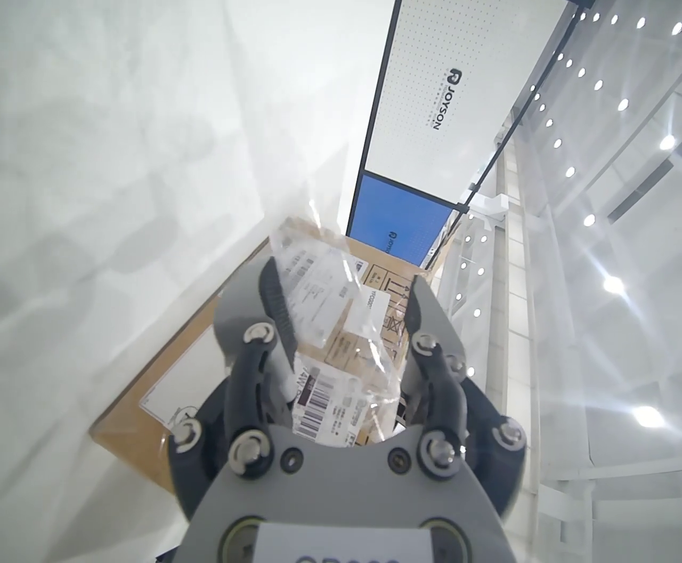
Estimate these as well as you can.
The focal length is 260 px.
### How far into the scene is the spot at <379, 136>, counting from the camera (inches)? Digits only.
84.8

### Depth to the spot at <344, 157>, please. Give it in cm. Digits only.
36.4

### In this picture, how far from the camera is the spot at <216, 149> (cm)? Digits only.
14.7

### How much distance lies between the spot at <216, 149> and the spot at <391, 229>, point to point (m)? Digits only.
2.728

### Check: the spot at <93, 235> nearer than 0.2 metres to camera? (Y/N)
Y

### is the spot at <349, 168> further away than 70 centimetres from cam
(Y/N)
N

